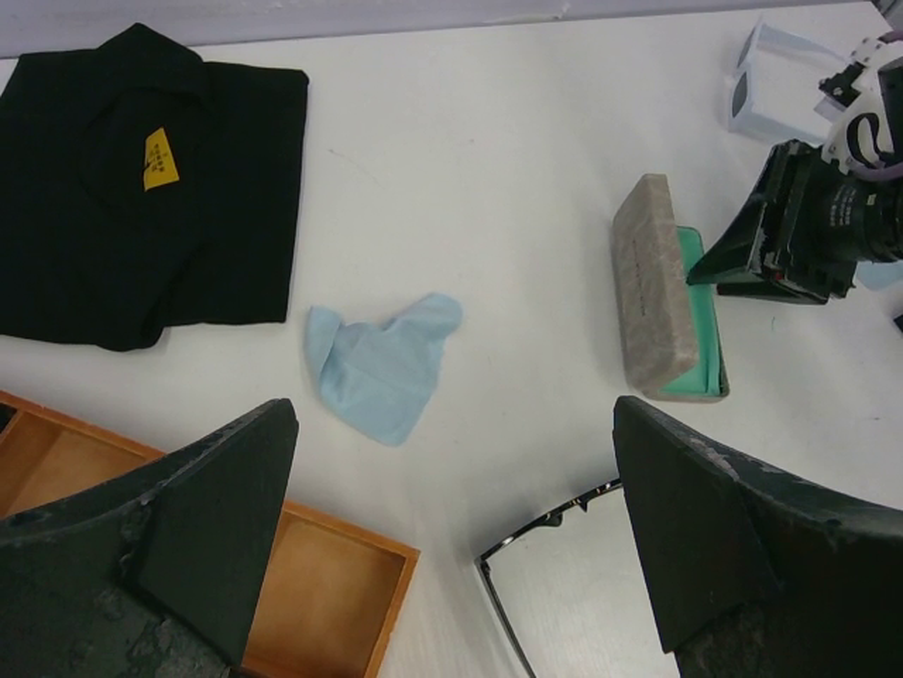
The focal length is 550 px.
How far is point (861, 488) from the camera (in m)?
0.426
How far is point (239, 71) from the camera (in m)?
0.500
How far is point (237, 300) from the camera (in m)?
0.418
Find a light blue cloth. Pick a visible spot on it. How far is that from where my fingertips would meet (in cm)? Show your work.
Where the fingertips would meet: at (451, 409), depth ≈ 14.9 cm
Light blue cloth: at (374, 373), depth ≈ 40.6 cm
Ahead = object depth − fingertip depth = 40.6 − 14.9 = 25.7 cm
Right of the fingertips ≈ -6.0 cm
Down from the fingertips ≈ 0.7 cm
Straight-line distance = √(ahead² + right² + down²) = √(25.7² + (-6.0)² + 0.7²) = 26.4 cm
